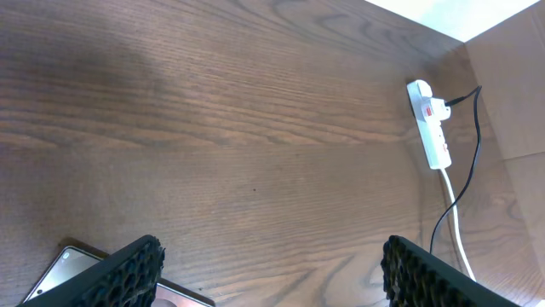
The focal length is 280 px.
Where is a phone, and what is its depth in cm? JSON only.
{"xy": [74, 260], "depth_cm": 24.2}
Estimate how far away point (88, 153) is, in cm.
27.5
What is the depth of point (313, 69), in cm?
48.9
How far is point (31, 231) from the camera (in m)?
0.237
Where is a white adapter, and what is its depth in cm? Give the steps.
Pixel: (430, 110)
Endpoints: (422, 80), (448, 166)
Span in pixels = sqrt((448 - 422)^2 + (166 - 80)^2) = 90 px
Actual span: about 20.2 cm
Distance from the camera = focal length * actual span / span in pixels = 280 * 20.2 / 90 = 62.8 cm
